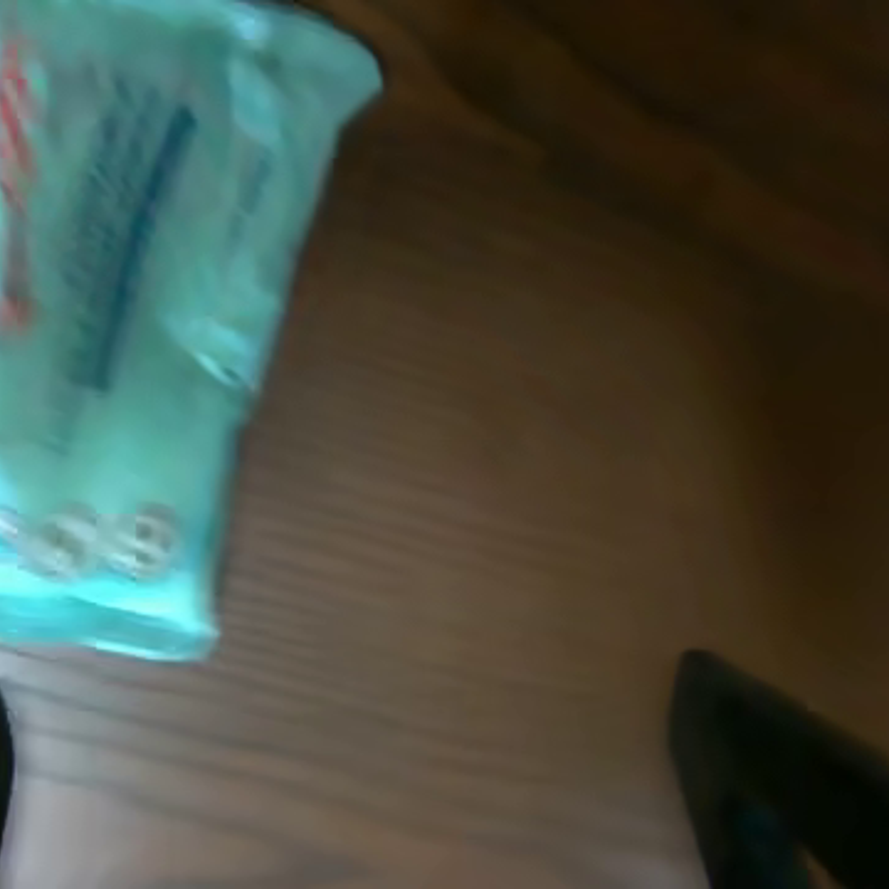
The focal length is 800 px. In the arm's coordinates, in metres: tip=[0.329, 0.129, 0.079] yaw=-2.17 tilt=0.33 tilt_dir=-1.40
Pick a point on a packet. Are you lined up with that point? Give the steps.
Packet: at (13, 522)
Going straight down, the gripper lands at: (231, 520)
Gap right in the picture ≈ -0.042 m
Gap up in the picture ≈ 0.010 m
Picture right, in the arm's axes = (cos(yaw), sin(yaw)) = (cos(-2.17), sin(-2.17)) = (-0.564, -0.826)
Picture up, in the arm's axes = (-sin(yaw), cos(yaw)) = (0.826, -0.564)
Move = gap right × picture right + gap up × picture up = -0.042 × (-0.564, -0.826) + 0.010 × (0.826, -0.564) = (0.032, 0.029) m
New position = tip + move = (0.329, 0.129) + (0.032, 0.029) = (0.361, 0.158) m
Length of the move = √(0.032² + 0.029²) = 0.043 m
Lined up (within 0.02 m)? 0.043 ≥ 0.02, so no
